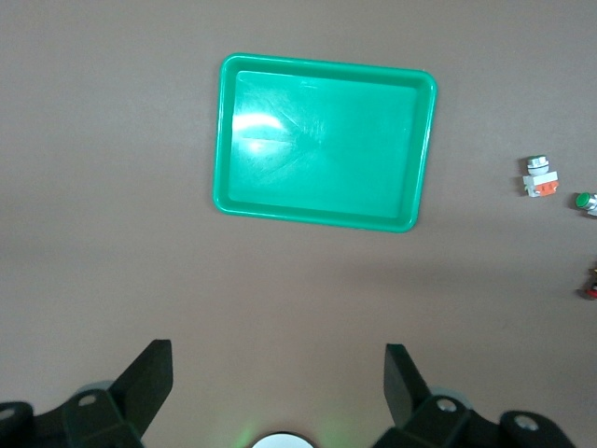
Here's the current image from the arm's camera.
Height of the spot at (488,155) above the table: 0.00 m
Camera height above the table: 0.61 m
